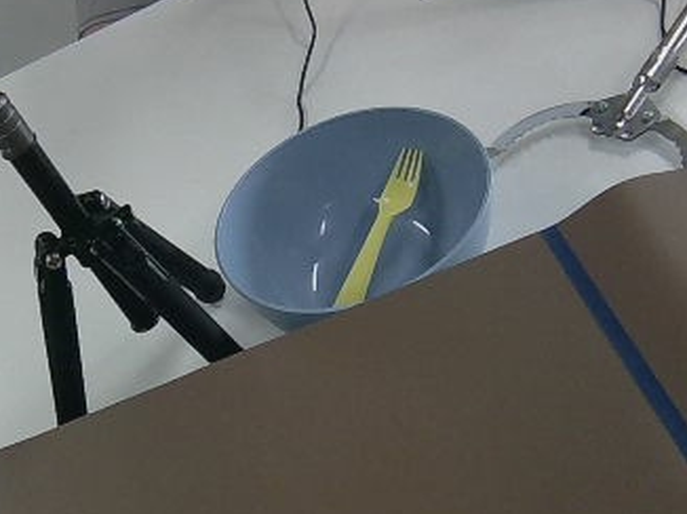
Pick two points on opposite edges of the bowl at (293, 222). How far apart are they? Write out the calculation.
Actual size ≈ 19.5 cm
Opposite edges: (218, 265), (486, 151)
Size in the image = √((486 − 218)² + (265 − 151)²) = 291 px
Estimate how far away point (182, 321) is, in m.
0.64
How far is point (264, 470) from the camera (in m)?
0.56
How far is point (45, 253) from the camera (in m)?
0.62
